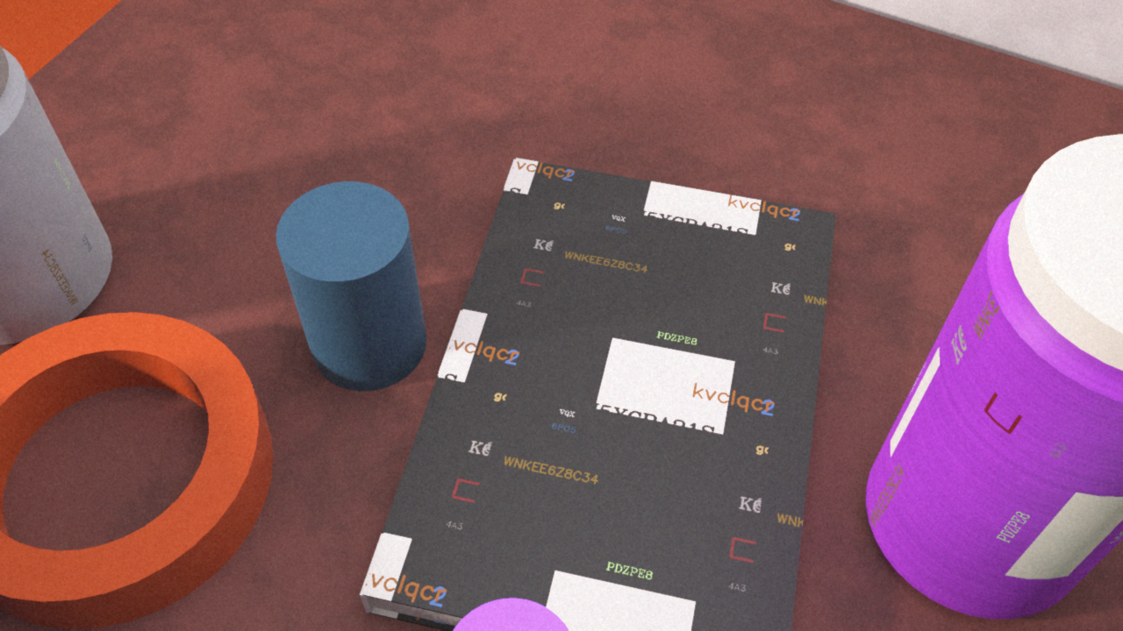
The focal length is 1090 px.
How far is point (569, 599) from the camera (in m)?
0.340
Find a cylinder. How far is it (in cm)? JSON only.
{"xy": [354, 283], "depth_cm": 35.2}
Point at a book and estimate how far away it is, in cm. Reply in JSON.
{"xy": [618, 414], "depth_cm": 37.9}
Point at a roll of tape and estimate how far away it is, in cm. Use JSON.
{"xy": [189, 523], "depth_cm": 34.5}
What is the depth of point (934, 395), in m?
0.305
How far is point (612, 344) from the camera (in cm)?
39.7
